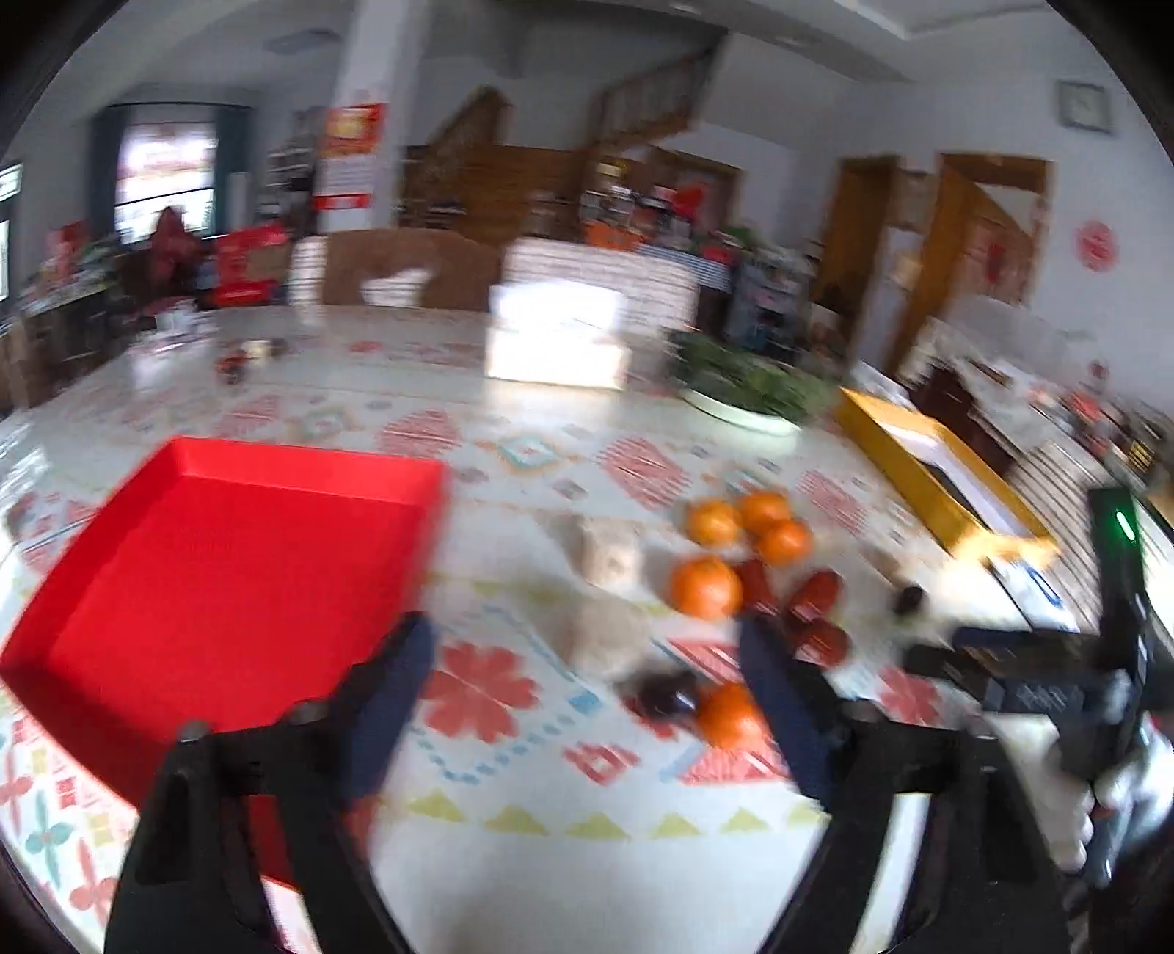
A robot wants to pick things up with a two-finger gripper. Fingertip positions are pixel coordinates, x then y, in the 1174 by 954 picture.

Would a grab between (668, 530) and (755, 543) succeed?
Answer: No

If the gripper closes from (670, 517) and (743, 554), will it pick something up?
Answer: Yes

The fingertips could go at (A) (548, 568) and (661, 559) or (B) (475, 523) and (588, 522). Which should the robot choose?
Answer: A

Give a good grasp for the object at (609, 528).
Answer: [[558, 550], [652, 574]]

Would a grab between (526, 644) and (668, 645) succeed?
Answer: Yes

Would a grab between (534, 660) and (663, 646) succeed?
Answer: Yes

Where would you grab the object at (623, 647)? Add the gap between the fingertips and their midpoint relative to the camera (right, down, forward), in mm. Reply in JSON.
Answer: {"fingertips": [[550, 636], [658, 670]], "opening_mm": 53, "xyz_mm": [8, 74, 201]}

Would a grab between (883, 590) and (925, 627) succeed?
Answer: Yes

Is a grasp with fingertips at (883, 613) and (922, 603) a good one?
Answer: Yes

